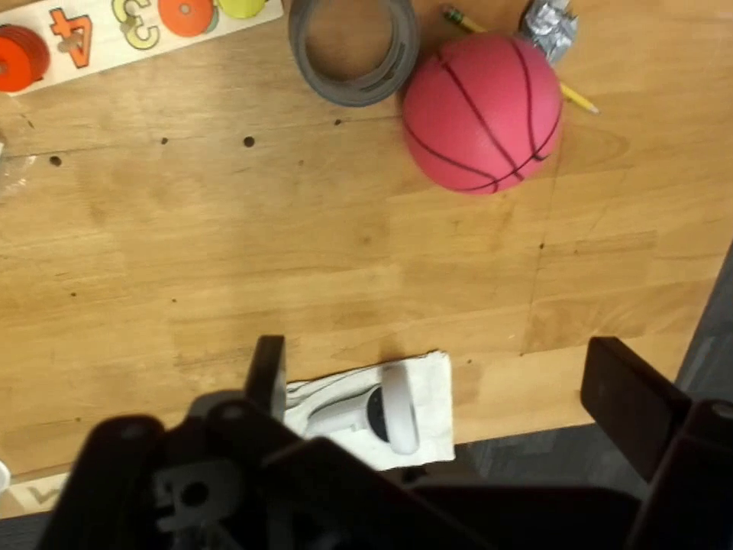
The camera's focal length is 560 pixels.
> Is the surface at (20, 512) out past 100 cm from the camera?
no
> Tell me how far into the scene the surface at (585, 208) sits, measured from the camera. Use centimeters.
59.1 cm
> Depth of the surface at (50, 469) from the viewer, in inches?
25.2 in
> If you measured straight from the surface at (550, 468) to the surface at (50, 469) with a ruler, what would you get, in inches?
89.9 in
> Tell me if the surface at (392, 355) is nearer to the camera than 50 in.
yes
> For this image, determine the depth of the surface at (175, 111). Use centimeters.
44.7 cm
